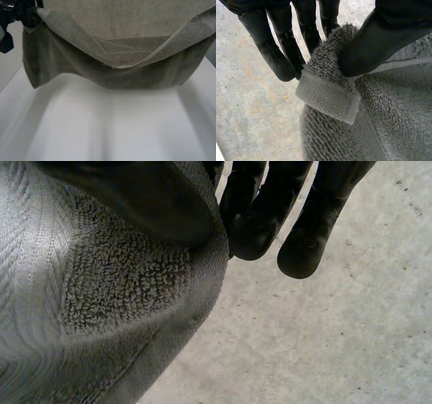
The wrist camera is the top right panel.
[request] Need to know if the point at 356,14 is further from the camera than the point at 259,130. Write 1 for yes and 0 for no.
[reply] 1
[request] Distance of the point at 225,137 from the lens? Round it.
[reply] In this image, the depth of the point at 225,137 is roughly 21 inches.
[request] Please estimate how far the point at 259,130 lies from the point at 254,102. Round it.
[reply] distance from the point at 259,130 to the point at 254,102 is roughly 5 inches
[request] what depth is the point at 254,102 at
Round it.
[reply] In this image, the depth of the point at 254,102 is roughly 23 inches.
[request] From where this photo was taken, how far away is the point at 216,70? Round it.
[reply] Relative to the camera, the point at 216,70 sits at a depth of 22 inches.
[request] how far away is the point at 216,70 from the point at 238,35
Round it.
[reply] The 3D distance between the point at 238,35 and the point at 216,70 comes to 7 inches.
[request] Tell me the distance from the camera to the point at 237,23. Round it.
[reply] In camera coordinates, the point at 237,23 has a depth of 23 inches.
